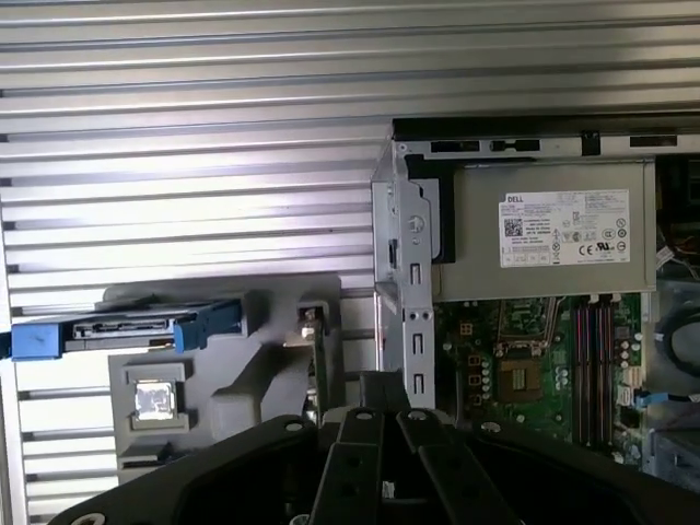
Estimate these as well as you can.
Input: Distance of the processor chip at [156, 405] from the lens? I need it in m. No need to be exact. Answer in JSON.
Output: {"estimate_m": 0.39}
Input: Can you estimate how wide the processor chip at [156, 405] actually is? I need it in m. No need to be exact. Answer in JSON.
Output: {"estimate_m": 0.04}
